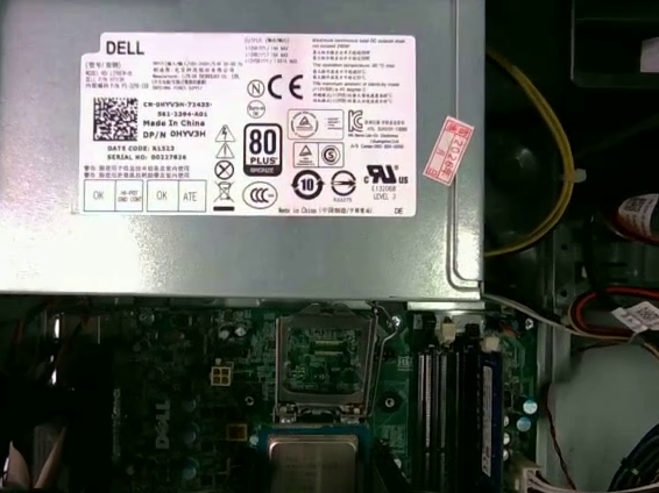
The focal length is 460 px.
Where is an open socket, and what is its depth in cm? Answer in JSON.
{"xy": [321, 355], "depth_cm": 24.8}
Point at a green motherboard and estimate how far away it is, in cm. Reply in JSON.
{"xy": [183, 395], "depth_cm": 24.7}
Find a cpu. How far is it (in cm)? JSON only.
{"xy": [312, 483], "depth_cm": 15.0}
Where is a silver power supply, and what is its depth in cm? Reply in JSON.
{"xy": [206, 140], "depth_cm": 10.5}
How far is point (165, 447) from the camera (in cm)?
24.6
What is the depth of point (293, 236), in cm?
10.6
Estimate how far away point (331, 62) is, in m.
0.106
